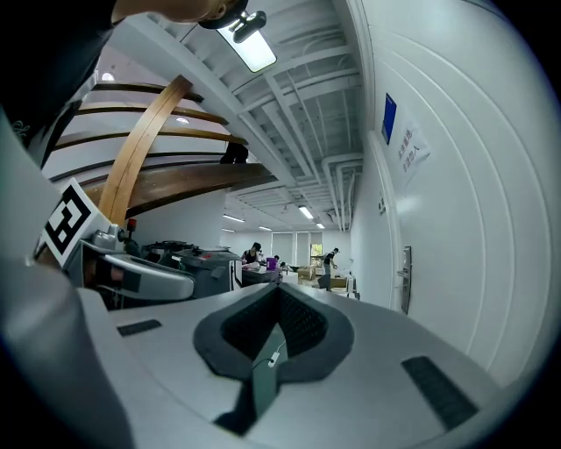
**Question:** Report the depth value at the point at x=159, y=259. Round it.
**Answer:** It's roughly 1.1 m from the lens.

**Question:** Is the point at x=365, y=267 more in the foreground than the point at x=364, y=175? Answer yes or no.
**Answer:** No.

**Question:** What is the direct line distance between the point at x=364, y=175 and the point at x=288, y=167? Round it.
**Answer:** That's roughly 1.2 m.

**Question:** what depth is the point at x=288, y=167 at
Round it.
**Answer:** Around 2.1 m.

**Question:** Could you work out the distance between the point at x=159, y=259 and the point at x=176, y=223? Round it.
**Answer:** Roughly 0.9 m.

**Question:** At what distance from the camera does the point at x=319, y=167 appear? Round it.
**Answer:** It's roughly 2.1 m from the lens.

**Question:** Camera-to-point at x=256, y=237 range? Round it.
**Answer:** It's 5.0 m away.

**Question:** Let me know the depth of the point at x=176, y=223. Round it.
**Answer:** Maybe 1.8 m.

